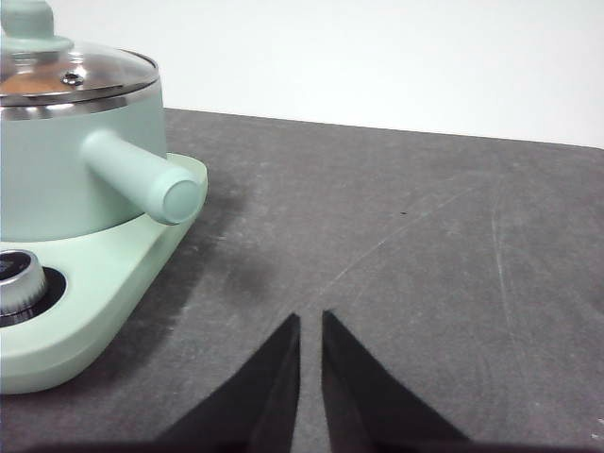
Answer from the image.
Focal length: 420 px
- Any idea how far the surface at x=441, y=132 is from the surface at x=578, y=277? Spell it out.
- Thirty-nine centimetres.
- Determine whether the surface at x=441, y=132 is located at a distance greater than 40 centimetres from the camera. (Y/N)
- Y.
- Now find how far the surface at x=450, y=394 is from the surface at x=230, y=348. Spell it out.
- Fourteen centimetres.
